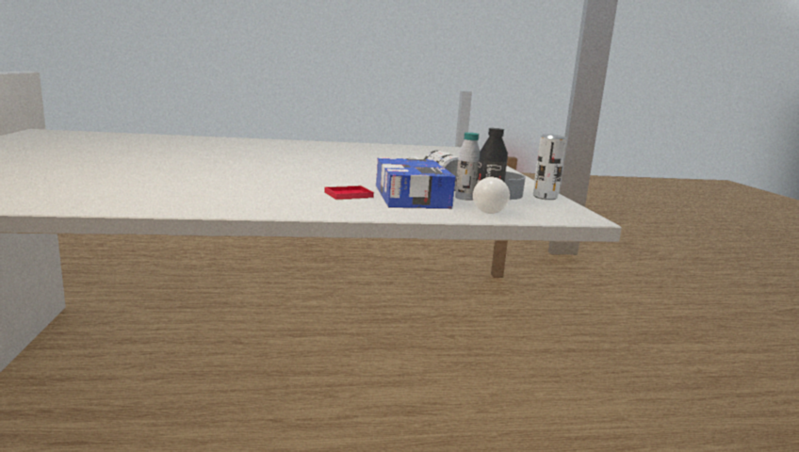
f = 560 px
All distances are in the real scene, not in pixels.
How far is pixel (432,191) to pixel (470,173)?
0.122 meters

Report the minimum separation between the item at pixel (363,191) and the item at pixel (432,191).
0.017 meters

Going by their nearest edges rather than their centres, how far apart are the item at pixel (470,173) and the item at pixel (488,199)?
0.066 meters

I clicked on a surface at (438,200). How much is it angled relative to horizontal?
90 deg

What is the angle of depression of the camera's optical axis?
16 deg

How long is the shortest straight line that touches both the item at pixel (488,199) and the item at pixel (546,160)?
0.163 meters

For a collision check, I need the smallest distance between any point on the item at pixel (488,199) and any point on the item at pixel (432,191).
0.035 meters

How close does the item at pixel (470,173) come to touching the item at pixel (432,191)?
0.031 meters

